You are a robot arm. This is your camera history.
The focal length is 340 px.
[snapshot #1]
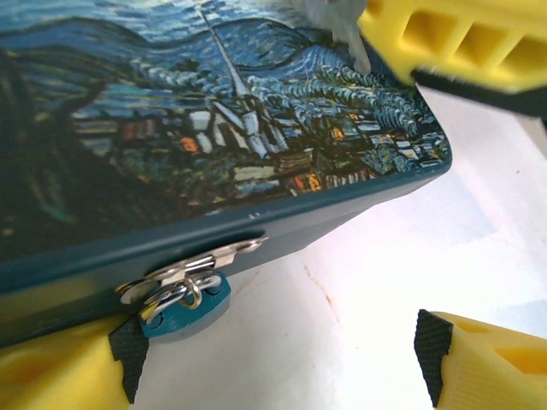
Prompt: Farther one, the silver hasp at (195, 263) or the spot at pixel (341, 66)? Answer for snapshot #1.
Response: The spot at pixel (341, 66).

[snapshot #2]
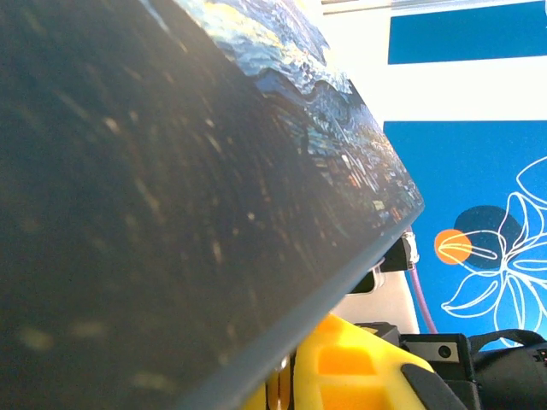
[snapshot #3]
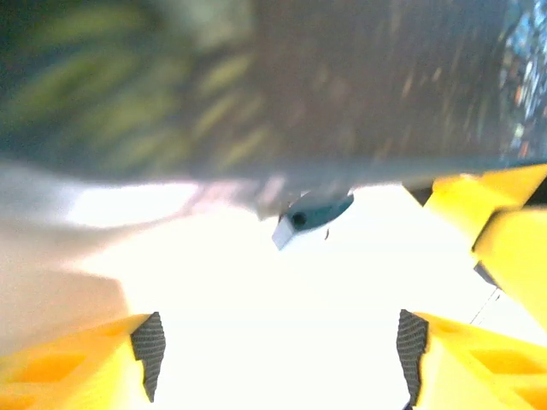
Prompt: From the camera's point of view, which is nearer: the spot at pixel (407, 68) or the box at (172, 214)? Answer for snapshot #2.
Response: The box at (172, 214).

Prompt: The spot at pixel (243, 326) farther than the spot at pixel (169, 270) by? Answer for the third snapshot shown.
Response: Around 29mm.

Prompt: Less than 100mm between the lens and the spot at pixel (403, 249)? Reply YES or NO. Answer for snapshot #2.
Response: NO.

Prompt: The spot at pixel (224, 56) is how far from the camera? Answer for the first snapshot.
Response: Around 69mm.

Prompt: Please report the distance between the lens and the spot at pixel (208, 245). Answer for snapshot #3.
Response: Around 113mm.

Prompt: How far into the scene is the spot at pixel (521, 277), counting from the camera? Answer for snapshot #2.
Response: Around 557mm.

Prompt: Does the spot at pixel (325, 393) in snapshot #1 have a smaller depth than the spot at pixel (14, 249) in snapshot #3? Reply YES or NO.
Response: NO.

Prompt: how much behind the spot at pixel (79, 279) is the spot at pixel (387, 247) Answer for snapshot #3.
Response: Around 128mm.

